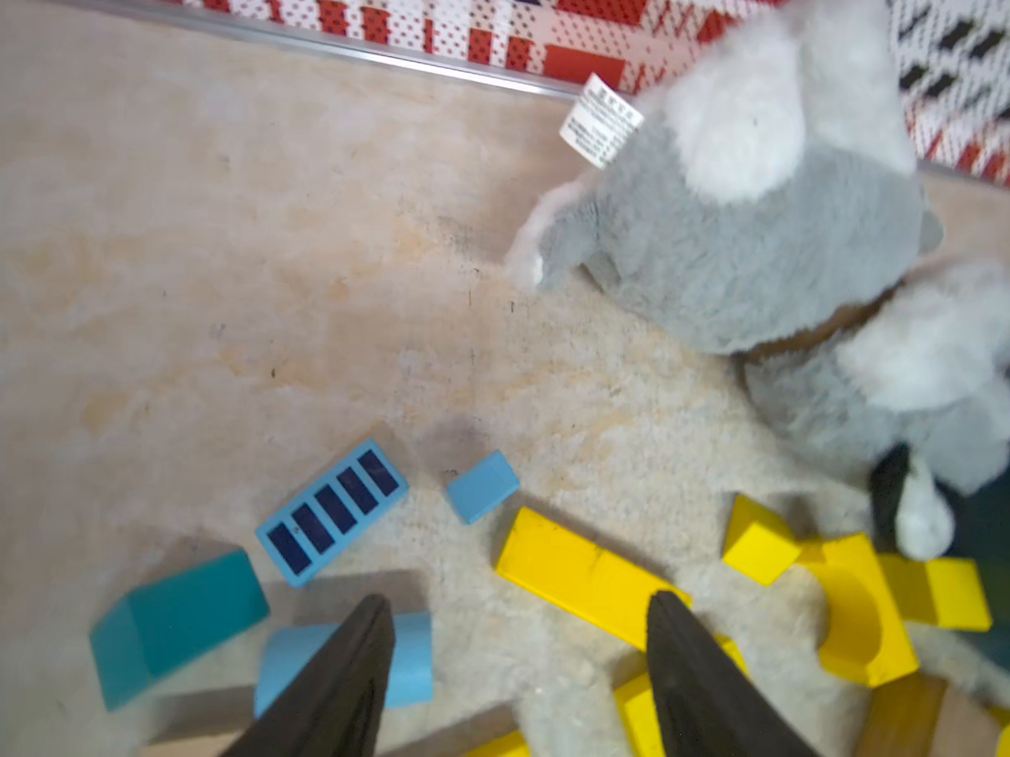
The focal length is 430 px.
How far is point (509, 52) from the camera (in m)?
0.344
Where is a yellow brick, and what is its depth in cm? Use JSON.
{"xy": [550, 561], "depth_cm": 19.3}
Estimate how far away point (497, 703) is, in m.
0.184
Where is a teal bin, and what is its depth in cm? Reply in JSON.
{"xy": [992, 542], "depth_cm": 21.1}
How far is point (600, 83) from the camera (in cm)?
17.3
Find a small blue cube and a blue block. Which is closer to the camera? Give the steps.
Small blue cube: at (487, 484), depth ≈ 18.6 cm
Blue block: at (180, 616), depth ≈ 15.6 cm
Depths: 15.6 < 18.6
Closer: blue block
